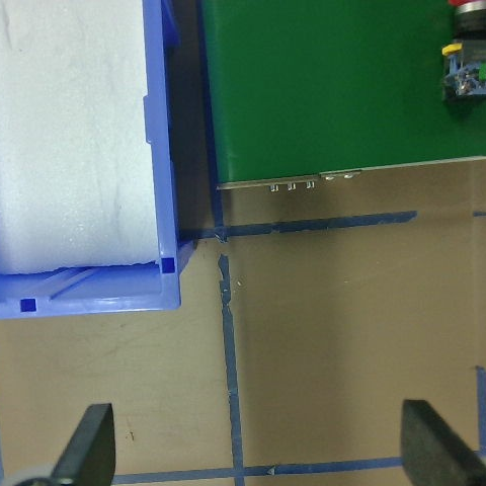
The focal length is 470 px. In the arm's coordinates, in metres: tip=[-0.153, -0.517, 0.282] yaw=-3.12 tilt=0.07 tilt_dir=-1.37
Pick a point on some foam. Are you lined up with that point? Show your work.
Foam: pixel (58, 73)
Where the gripper would land: (237, 292)
Offset right in the image ≈ -0.150 m
Offset up in the image ≈ 0.197 m
Image right, in the arm's axes = (cos(yaw), sin(yaw)) = (cos(-3.12), sin(-3.12)) = (-1.000, -0.022)
Image up, in the arm's axes = (-sin(yaw), cos(yaw)) = (0.022, -1.000)
Move = offset right * image right + offset up * image up = -0.150 * (-1.000, -0.022) + 0.197 * (0.022, -1.000) = (0.154, -0.194) m
Target = tip + move = (-0.153, -0.517) + (0.154, -0.194) = (0.001, -0.711) m
Distance to move = sqrt(0.154^2 + (-0.194)^2) = 0.248 m
Lined up (within 0.02 m)? 0.248 >= 0.02, so no
